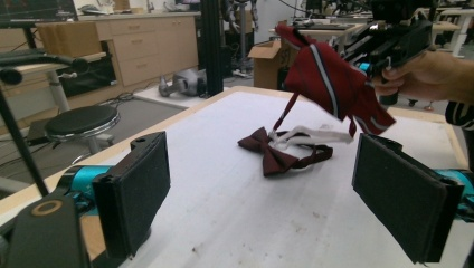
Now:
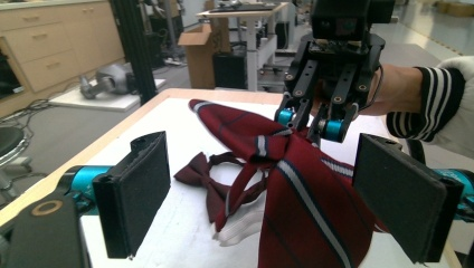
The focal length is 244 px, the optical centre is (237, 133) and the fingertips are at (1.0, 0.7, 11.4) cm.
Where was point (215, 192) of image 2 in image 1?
[271, 155]
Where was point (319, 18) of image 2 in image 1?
[376, 2]
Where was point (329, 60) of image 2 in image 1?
[381, 36]
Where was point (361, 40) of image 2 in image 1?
[410, 20]
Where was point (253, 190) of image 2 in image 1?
[303, 160]
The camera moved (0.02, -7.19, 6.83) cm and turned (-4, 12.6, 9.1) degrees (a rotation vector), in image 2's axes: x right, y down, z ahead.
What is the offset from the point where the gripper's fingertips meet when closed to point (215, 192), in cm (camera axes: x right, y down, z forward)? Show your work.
Same point in image 1: (271, 155)
Lens distortion: small
With the camera's turn undone = (271, 155) rotated by (4, -12.6, -9.1) degrees = (219, 136)
Disparity in y = 136 - 192 = -56 px
Pixels from centre = 136 - 133 = 3 px
Depth = (focal length * move down - pixels from centre * move ahead) / disparity = (244 * (-7.19) - 3 * 6.83) / (-56) = (-1754.36 - 20.49) / (-56) = -1774.85 / (-56) = 31.7 cm
Right of the camera = (x - centre x) * depth / focal length = (215 - 237) * 31.7 / 244 = -2.9 cm
Down from the camera = (y - centre y) * depth / focal length = (192 - 133) * 31.7 / 244 = 7.7 cm
Offset = (right, down, depth) - fingertips = (-2.9, 7.7, 31.7) - (1.0, 0.7, 11.4) = (-3.9, 7.0, 20.3) cm
Would closing now pinch that exact spot? no
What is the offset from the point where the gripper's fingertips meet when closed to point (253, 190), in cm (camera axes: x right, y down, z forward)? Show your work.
Same point in image 1: (303, 160)
Lens distortion: small
With the camera's turn undone = (303, 160) rotated by (4, -12.6, -9.1) degrees = (250, 136)
Disparity in y = 136 - 190 = -54 px
Pixels from centre = 136 - 133 = 3 px
Depth = (focal length * move down - pixels from centre * move ahead) / disparity = (244 * (-7.19) - 3 * 6.83) / (-54) = (-1754.36 - 20.49) / (-54) = -1774.85 / (-54) = 32.9 cm
Right of the camera = (x - centre x) * depth / focal length = (253 - 237) * 32.9 / 244 = 2.2 cm
Down from the camera = (y - centre y) * depth / focal length = (190 - 133) * 32.9 / 244 = 7.7 cm
Offset = (right, down, depth) - fingertips = (2.2, 7.7, 32.9) - (1.0, 0.7, 11.4) = (1.2, 7.0, 21.5) cm
Would closing now pinch that exact spot? no
